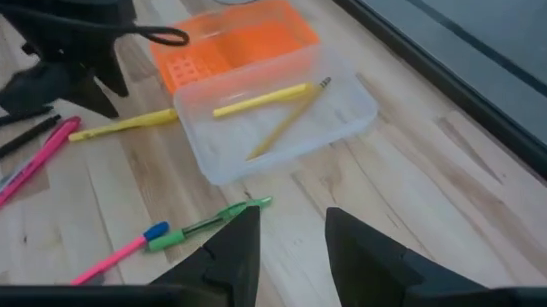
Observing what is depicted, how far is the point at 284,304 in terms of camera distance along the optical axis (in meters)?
0.294

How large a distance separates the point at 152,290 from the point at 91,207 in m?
0.361

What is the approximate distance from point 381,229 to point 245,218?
0.278 m

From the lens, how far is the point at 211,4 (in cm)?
55.3

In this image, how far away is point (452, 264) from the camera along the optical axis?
1.044ft

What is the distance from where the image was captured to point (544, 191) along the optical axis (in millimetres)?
365

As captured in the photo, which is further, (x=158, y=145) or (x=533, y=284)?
(x=158, y=145)

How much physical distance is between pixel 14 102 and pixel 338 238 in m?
0.298

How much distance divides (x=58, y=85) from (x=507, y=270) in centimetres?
44.7

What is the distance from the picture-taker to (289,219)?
1.117ft

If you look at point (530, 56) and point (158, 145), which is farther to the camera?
point (530, 56)

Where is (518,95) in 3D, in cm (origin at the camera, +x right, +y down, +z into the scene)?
(103.7, -24.5, 140.8)

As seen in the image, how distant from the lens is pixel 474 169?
0.379 m

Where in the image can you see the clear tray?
(282, 121)

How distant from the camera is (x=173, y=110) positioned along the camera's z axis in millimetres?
410

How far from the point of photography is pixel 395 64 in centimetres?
47.6

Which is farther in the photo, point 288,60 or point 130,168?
point 288,60

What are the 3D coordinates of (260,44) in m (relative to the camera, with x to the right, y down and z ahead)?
(-0.020, -0.162, 0.490)
